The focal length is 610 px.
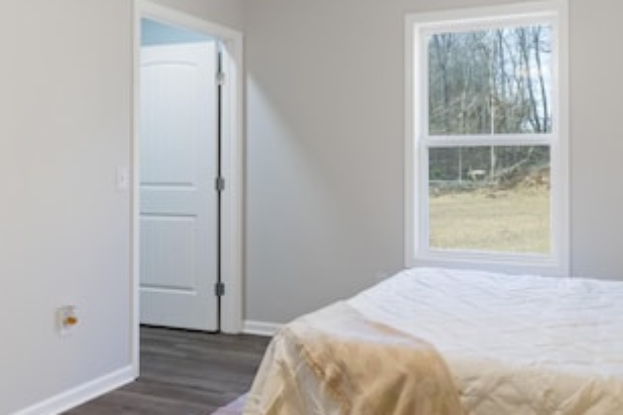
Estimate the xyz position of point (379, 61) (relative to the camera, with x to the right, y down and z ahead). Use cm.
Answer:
(45, -96, 394)

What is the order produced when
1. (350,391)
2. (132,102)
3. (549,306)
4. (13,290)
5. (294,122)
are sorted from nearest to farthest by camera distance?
(350,391) < (549,306) < (13,290) < (132,102) < (294,122)

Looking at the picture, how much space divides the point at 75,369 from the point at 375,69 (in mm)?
2415

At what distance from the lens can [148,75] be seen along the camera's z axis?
466 centimetres

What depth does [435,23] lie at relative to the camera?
3.78m

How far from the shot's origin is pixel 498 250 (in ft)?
12.4

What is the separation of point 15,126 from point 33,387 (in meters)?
1.22

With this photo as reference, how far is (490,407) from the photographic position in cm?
186

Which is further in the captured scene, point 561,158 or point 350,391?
point 561,158

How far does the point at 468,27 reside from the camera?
12.3 ft

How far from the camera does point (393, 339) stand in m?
2.11

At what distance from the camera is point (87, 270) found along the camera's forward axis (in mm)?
3380

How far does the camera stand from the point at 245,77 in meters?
4.40

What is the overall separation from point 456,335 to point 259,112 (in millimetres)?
2634

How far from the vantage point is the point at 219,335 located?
452cm

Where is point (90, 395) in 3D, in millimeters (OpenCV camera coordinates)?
(-1120, 952, 3440)

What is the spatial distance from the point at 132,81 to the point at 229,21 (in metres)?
1.02

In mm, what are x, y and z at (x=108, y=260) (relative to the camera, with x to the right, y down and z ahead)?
(-1075, 267, 3501)

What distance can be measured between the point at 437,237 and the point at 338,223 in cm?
67

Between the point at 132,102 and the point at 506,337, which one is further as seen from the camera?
the point at 132,102

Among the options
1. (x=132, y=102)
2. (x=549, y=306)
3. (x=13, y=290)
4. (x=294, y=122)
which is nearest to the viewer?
(x=549, y=306)

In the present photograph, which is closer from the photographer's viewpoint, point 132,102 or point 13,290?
point 13,290

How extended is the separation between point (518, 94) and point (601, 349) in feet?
6.78
